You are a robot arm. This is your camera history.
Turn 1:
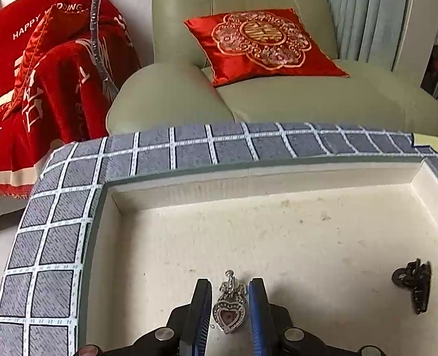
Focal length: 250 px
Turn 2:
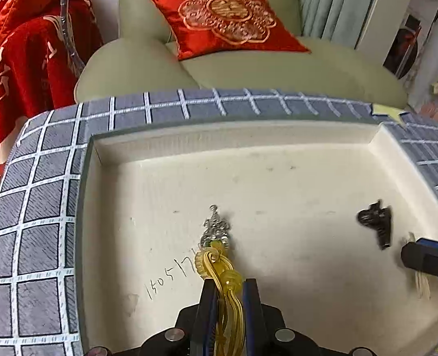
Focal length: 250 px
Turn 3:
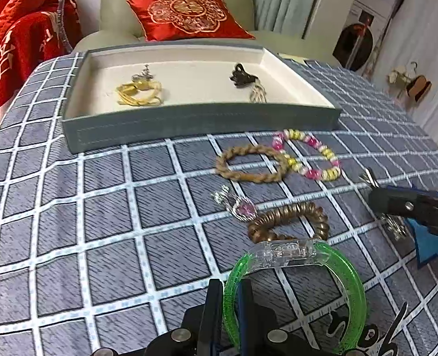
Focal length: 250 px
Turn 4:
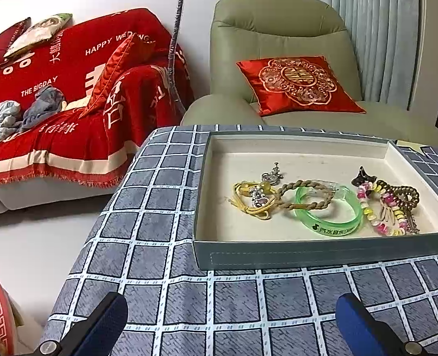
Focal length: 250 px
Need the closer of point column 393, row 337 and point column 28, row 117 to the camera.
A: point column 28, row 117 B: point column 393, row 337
B
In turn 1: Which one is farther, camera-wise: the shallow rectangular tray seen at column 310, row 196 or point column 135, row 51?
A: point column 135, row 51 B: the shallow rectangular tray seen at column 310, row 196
A
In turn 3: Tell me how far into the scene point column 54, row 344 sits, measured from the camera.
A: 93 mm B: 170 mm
A
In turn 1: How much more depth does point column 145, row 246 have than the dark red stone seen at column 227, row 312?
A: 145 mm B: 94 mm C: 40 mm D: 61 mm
C
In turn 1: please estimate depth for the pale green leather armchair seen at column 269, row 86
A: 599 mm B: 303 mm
A
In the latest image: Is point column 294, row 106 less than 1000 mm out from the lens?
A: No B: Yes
B
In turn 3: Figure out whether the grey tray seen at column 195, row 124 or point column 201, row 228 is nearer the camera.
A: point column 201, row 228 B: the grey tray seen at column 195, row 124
A
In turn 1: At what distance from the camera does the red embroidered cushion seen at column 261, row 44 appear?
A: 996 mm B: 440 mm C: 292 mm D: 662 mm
D
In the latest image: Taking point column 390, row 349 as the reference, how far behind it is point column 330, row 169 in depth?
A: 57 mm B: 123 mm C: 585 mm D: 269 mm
D
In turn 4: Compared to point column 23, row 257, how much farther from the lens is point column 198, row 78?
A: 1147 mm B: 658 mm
B
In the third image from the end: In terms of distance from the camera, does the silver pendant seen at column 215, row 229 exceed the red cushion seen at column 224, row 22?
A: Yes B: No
B
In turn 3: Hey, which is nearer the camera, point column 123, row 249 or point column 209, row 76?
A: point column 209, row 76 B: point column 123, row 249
B
